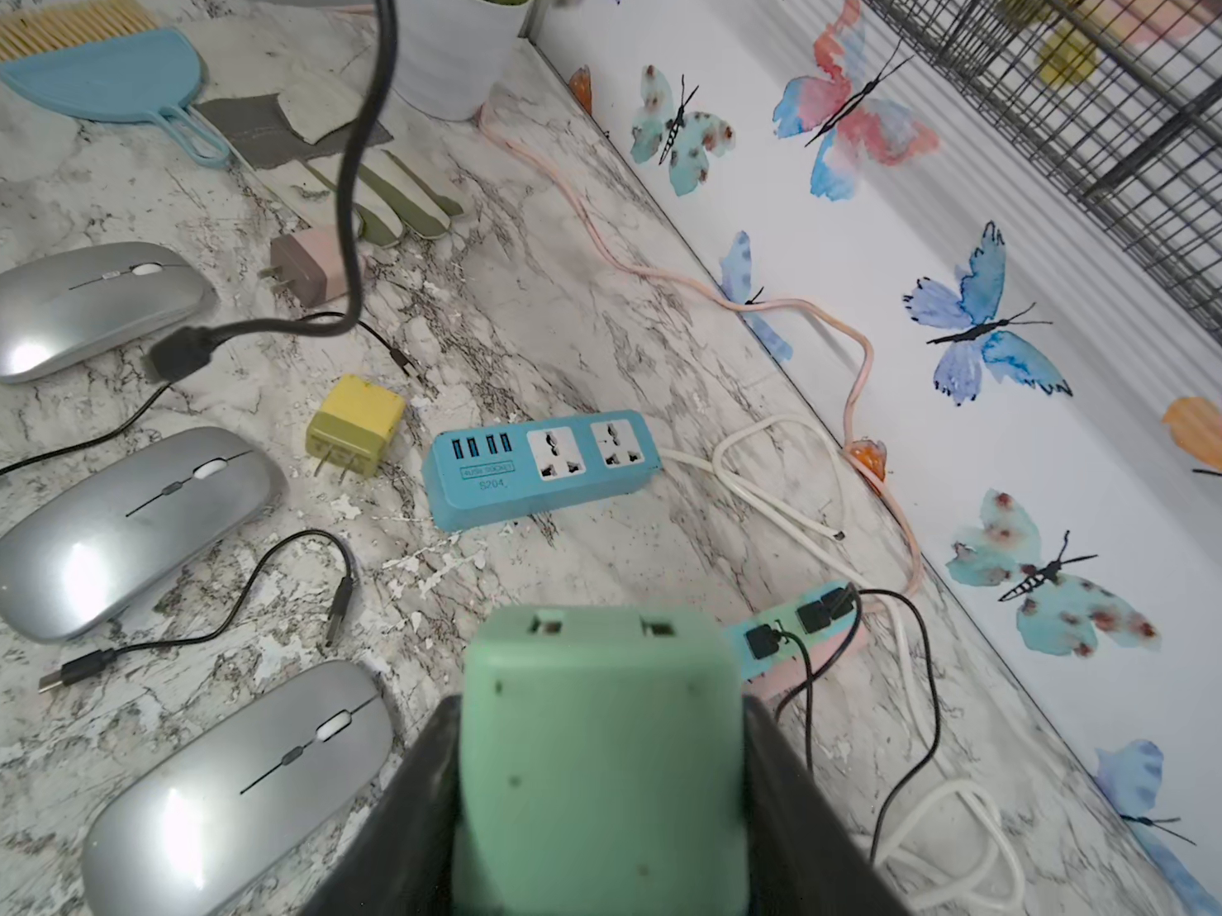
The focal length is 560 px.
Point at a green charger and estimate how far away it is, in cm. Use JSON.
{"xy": [601, 704], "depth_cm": 7.5}
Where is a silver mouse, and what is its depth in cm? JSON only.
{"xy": [145, 514], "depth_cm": 25.2}
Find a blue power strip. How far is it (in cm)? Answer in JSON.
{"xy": [513, 470], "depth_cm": 34.0}
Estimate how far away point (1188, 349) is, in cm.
38.6
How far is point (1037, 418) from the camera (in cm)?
45.6
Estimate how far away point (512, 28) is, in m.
0.489
